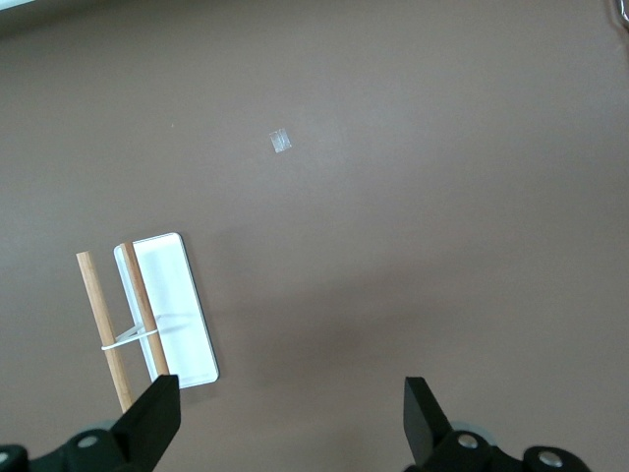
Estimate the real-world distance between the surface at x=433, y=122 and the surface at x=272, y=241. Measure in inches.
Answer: The real-world distance between the surface at x=433, y=122 and the surface at x=272, y=241 is approximately 11.4in.
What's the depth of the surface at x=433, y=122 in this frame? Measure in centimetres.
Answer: The surface at x=433, y=122 appears at a camera distance of 54.1cm.
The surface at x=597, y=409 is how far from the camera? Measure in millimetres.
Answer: Measured from the camera, the surface at x=597, y=409 is 572mm away.
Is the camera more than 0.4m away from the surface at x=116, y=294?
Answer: Yes.
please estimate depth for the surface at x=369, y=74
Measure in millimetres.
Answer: From where the picture was taken, the surface at x=369, y=74 is about 538mm away.
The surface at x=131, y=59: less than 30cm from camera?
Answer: No.
